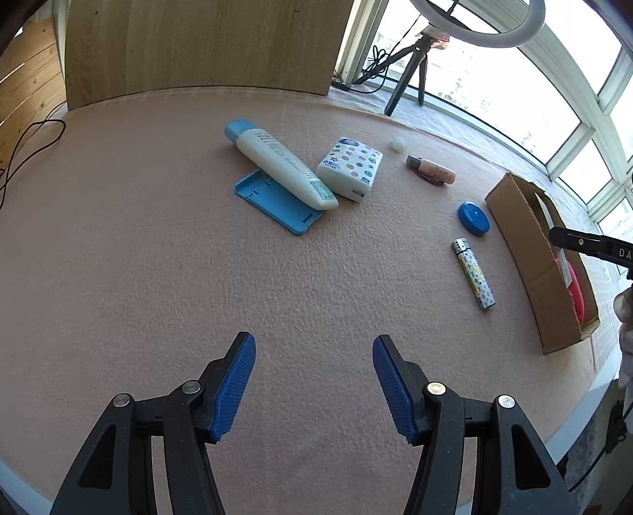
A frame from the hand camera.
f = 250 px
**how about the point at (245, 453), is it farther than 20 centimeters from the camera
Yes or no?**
No

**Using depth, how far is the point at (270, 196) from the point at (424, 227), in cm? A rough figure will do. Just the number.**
16

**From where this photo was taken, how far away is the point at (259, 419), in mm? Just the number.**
134

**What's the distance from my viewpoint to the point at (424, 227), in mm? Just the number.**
257

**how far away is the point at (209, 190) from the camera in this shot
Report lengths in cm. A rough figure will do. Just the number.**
22

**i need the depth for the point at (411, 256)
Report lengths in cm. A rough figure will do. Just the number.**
23

